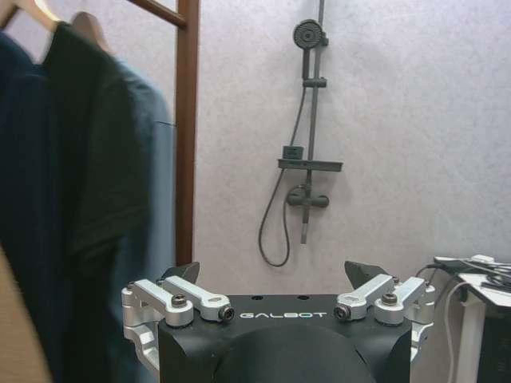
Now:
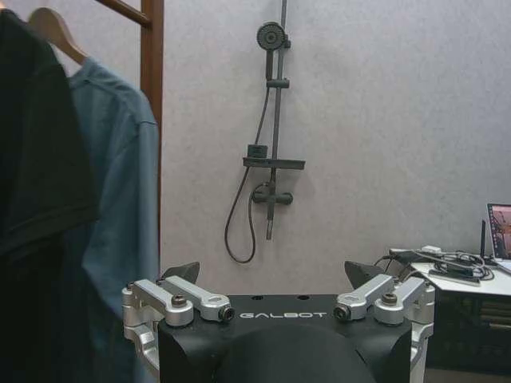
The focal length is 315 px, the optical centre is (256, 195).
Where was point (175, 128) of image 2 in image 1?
[210, 129]
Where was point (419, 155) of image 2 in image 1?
[469, 156]
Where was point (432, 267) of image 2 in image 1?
[484, 279]
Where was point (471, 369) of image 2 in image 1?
out of view
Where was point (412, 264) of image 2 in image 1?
[460, 275]
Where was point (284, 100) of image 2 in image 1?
[321, 99]
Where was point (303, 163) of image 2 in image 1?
[340, 164]
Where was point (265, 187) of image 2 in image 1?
[300, 190]
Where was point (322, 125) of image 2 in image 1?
[362, 125]
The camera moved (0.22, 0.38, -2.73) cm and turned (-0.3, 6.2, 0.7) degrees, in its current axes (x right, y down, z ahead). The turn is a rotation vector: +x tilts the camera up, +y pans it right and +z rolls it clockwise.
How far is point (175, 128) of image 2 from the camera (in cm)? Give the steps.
Match in image 1: (210, 129)
Lens distortion: small
Without the rotation = (210, 129) rotated by (0.3, -6.2, -0.7) degrees = (174, 127)
Shift in x = 174 − 175 = -1 px, too small to triangulate
Estimated depth ≈ 154.2 cm
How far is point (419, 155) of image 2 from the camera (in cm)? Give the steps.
Match in image 1: (469, 156)
Lens distortion: small
Without the rotation = (469, 156) rotated by (0.3, -6.2, -0.7) degrees = (422, 155)
Shift in x = 422 − 419 = 3 px, too small to triangulate
Estimated depth ≈ 145.9 cm
